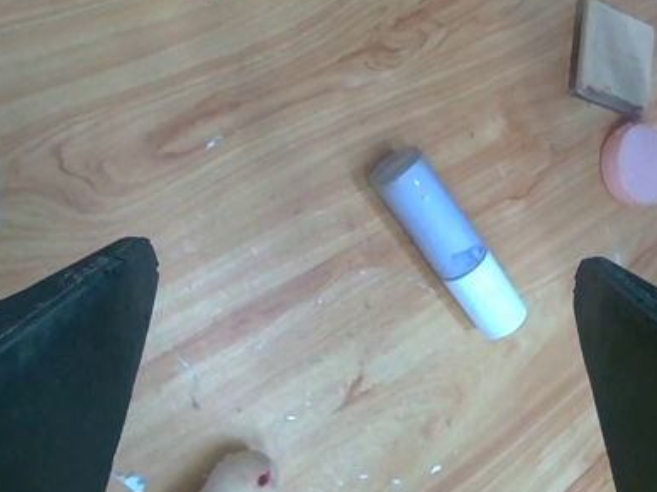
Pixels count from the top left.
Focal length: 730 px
(1) Which side should I shove the tube from, right or left, so it slides out of the frame across the more distant side edge?
Solution: right
(2) Of the puff and the tube, how many sit further left in the photo than the tube: none or one?
Solution: none
(3) After turning the picture upside down, would the tube end up nearer the bottom edge than the puff?
Solution: no
